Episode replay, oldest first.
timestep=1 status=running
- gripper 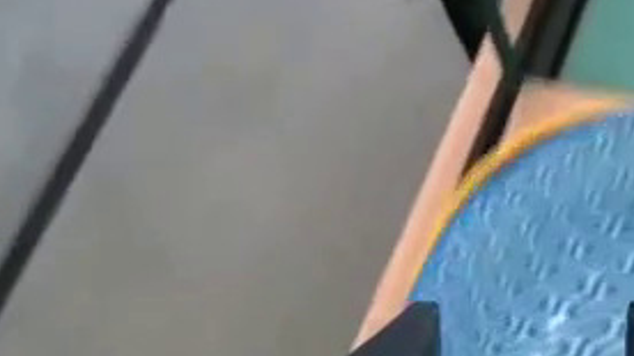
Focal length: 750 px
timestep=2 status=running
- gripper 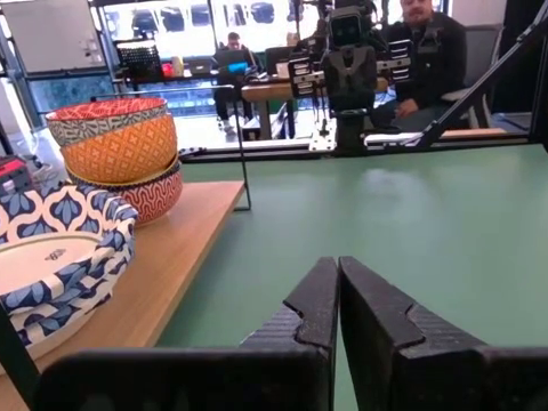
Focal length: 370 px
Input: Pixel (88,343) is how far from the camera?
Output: ~0.26 m
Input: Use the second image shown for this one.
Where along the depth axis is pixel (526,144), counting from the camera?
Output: ~0.74 m
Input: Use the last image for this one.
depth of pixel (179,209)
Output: ~0.47 m
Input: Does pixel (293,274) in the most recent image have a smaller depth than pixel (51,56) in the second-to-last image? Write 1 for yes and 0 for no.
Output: 1
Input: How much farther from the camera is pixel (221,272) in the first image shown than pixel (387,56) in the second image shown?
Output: 0.95 m
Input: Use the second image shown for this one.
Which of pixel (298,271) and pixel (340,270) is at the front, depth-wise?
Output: pixel (340,270)
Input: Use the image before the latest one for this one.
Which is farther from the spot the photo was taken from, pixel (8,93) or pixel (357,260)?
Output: pixel (8,93)
